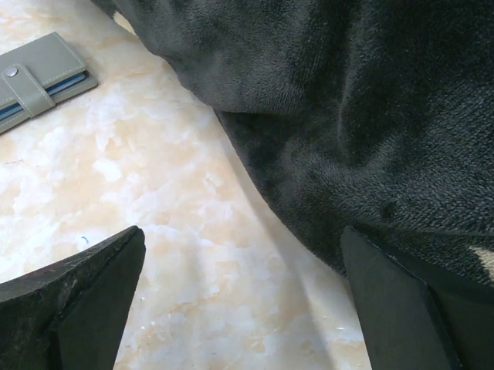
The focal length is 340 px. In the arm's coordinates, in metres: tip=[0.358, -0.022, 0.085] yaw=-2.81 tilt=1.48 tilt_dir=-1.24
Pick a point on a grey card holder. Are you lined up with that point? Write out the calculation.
Grey card holder: pixel (7, 89)
Spot straight below the gripper: (246, 286)
Offset right in the image ≈ -0.195 m
Offset up in the image ≈ 0.151 m
Image right, in the arm's axes = (cos(yaw), sin(yaw)) = (cos(-2.81), sin(-2.81)) = (-0.946, -0.326)
Image up, in the arm's axes = (-sin(yaw), cos(yaw)) = (0.326, -0.946)
Move = offset right × image right + offset up × image up = -0.195 × (-0.946, -0.326) + 0.151 × (0.326, -0.946) = (0.234, -0.079) m
Target = tip + move = (0.358, -0.022) + (0.234, -0.079) = (0.592, -0.101) m
Length of the move = √(0.234² + (-0.079)²) = 0.247 m
Lined up (within 0.02 m)? 0.247 ≥ 0.02, so no
